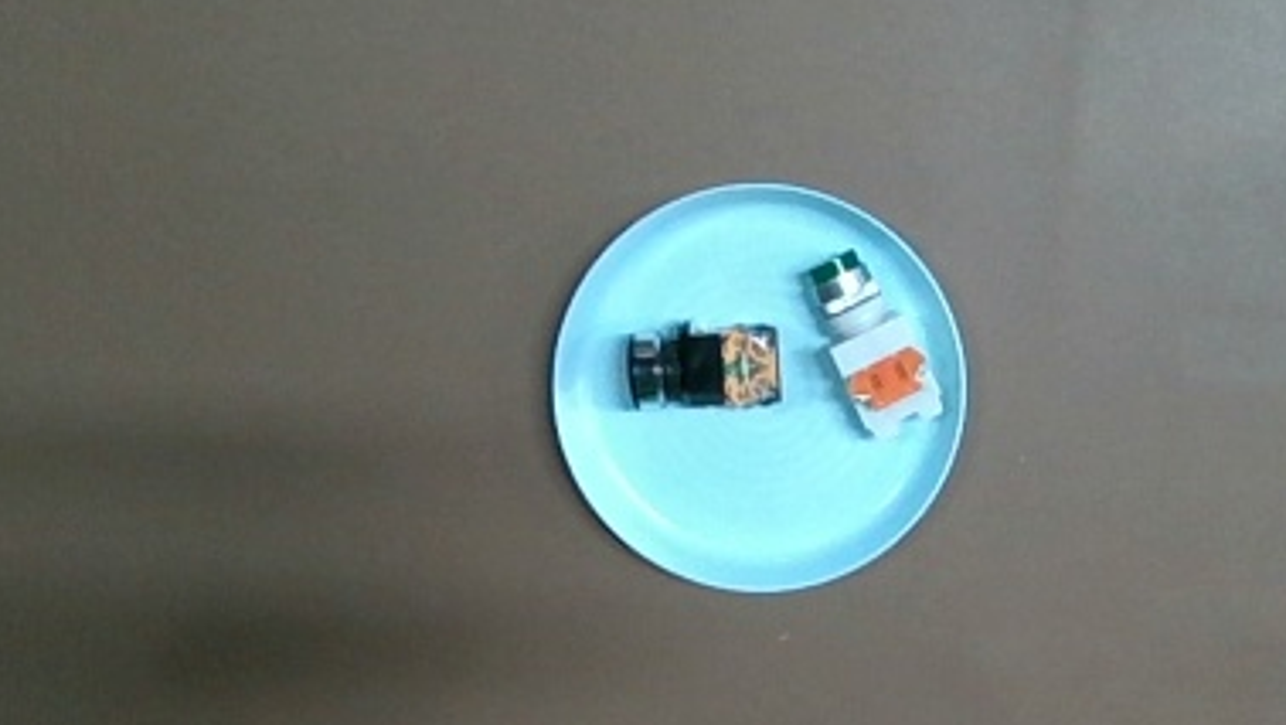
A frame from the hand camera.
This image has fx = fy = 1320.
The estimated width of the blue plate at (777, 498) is 18.5 centimetres.
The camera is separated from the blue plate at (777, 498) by 61.0 centimetres.
